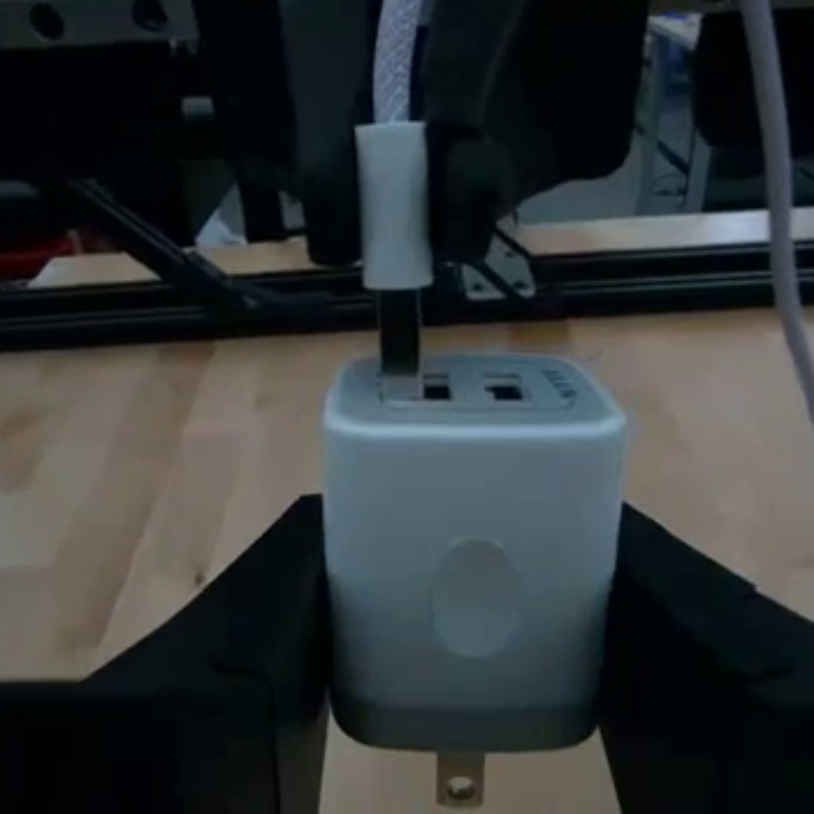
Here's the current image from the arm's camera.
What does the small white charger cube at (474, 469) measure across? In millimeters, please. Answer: My estimate is 31 mm.
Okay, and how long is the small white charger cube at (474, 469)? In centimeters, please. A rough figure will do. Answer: Maybe 5 cm.
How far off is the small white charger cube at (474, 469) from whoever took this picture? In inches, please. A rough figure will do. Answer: Around 3 in.
